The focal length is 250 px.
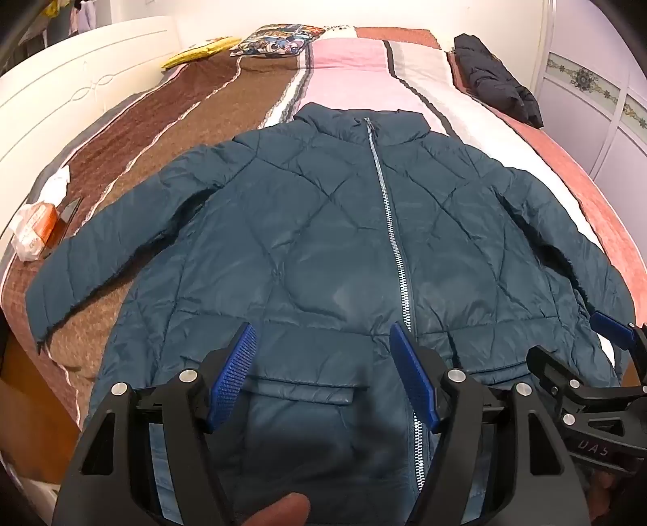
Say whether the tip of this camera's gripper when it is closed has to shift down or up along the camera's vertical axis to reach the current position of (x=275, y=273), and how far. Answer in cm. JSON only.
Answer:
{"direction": "up", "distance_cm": 2.9}

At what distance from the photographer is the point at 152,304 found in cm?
18.4

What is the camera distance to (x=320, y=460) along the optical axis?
0.121 meters

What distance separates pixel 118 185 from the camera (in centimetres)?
33.6

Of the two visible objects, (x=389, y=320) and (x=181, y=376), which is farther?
(x=389, y=320)

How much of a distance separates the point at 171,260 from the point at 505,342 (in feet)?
1.054

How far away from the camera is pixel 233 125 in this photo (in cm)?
44.0

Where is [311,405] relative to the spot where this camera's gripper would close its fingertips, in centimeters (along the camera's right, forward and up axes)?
(-0.6, 1.4, -5.5)

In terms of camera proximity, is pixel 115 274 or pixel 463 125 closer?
pixel 115 274

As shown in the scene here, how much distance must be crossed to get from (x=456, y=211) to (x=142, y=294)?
0.347 meters

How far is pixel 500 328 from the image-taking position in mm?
182

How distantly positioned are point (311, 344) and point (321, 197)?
0.162m

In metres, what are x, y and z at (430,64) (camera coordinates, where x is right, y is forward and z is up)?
(0.535, 0.844, 0.983)

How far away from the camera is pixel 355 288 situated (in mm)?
202

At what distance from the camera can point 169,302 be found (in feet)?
0.611

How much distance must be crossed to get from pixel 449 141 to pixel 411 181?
0.177 m

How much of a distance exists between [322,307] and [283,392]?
7.2 centimetres

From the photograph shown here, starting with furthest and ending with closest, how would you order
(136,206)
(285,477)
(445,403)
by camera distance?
(136,206) → (285,477) → (445,403)

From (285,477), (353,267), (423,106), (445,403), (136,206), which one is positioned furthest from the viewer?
(423,106)

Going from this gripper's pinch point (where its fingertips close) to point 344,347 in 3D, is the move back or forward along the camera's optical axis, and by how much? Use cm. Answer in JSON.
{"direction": "forward", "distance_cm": 3.9}

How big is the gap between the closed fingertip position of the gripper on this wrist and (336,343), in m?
0.047

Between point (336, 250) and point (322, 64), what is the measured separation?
42.66 inches

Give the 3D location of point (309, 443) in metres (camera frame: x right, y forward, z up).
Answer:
(-0.007, 0.128, -0.110)

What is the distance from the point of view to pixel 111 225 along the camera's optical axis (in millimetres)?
248

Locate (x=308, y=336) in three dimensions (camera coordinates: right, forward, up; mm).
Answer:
(-9, 175, -50)

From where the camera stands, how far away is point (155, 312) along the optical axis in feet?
0.588

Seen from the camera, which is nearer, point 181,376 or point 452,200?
point 181,376
